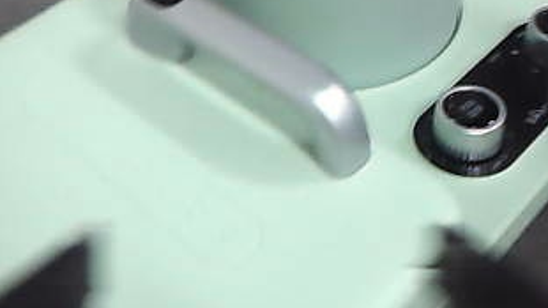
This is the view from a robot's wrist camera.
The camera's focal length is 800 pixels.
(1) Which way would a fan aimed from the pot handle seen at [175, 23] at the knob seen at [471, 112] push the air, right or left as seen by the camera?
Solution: right
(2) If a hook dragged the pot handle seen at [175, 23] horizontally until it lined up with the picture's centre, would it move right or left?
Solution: right
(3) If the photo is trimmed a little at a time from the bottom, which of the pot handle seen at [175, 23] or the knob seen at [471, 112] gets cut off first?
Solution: the knob
